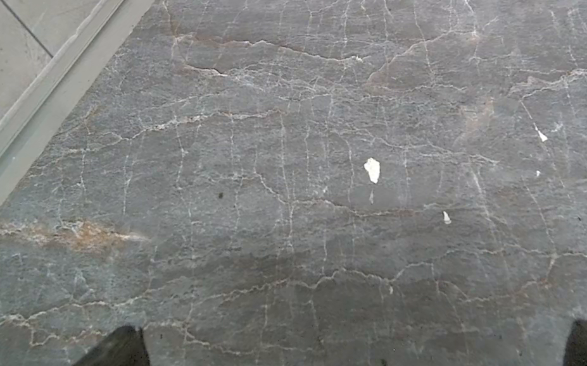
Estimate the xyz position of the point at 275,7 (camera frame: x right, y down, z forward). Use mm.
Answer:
(-9, -91, 225)

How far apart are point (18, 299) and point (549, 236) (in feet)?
0.643

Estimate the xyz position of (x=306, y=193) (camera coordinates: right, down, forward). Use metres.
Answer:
(0.006, 0.003, 0.173)

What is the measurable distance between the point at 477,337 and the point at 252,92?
0.133 meters

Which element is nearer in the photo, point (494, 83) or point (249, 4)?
point (494, 83)

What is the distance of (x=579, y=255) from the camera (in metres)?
0.141

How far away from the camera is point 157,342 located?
0.162m

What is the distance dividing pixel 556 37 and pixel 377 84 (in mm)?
88

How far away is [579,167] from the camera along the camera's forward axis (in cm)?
15.2

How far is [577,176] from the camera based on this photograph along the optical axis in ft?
0.497

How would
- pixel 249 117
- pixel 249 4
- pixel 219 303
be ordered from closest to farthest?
pixel 219 303 < pixel 249 117 < pixel 249 4

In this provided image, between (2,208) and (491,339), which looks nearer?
(491,339)

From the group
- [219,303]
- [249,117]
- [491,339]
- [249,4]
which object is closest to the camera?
[491,339]

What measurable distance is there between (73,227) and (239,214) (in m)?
0.069

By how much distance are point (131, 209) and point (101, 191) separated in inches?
0.70

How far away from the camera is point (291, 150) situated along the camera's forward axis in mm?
183

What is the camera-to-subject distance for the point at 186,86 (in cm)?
21.2

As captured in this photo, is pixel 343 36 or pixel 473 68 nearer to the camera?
pixel 473 68

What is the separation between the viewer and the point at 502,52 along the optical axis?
0.182 meters

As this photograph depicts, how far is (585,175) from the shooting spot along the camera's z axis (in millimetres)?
151

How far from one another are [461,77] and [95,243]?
0.166 meters

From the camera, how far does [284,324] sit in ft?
0.506

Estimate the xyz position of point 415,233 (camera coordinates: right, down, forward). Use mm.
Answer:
(46, 17, 157)
